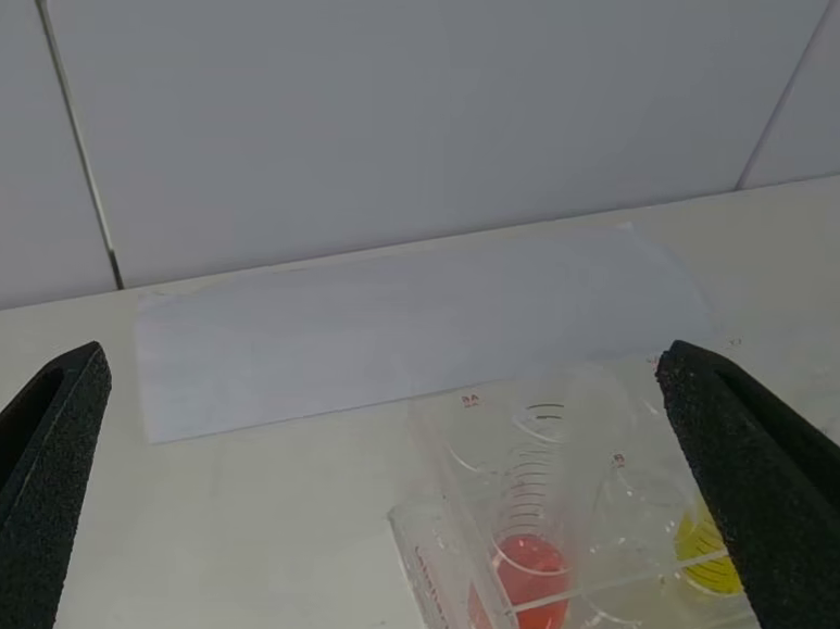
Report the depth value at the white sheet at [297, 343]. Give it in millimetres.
Approx. 362 millimetres

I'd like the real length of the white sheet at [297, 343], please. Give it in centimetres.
Approx. 30.9 centimetres

